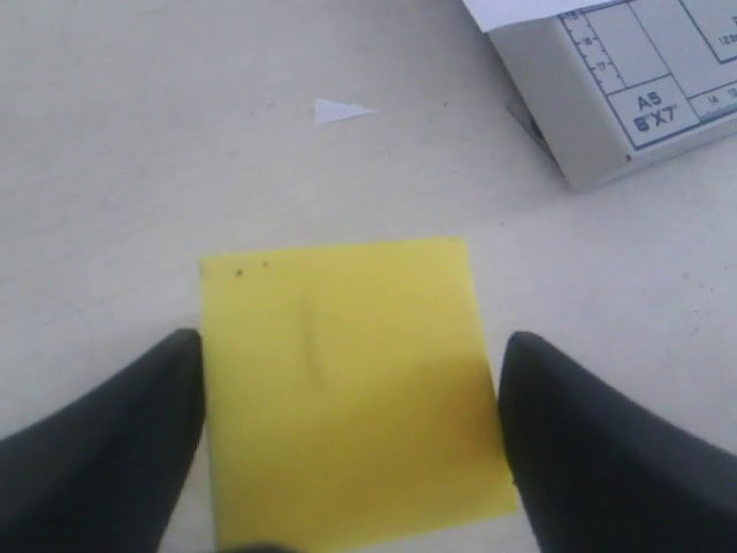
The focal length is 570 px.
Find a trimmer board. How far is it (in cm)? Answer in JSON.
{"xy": [598, 115], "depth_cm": 17.5}
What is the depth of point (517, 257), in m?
0.190
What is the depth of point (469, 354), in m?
0.121
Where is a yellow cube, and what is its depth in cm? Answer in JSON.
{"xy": [346, 380], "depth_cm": 11.5}
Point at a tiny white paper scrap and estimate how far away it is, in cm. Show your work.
Pixel: (341, 111)
Edges: (314, 111), (375, 111)
Size in pixels = 375 - 314 = 61 px
Actual size ≈ 2.1 cm
Distance = focal length × actual size / size in pixels = 570 × 2.1 / 61 = 19.6 cm
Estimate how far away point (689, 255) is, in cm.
20.0
